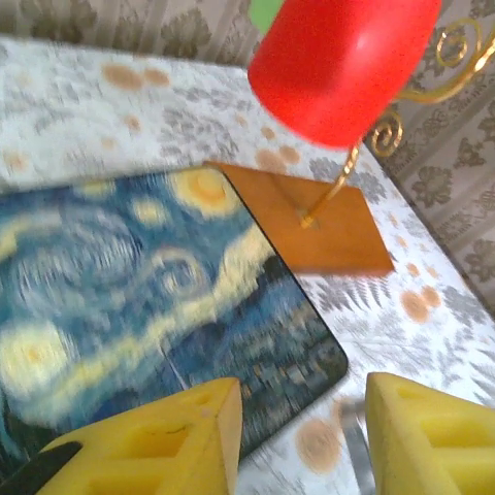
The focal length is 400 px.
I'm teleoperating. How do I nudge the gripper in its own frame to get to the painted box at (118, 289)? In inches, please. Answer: left by 3.7 / down by 1.5 / forward by 4.2
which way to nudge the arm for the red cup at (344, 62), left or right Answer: right
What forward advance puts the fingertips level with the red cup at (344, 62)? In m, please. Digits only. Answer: 0.142
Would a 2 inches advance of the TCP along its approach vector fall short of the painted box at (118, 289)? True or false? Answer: true
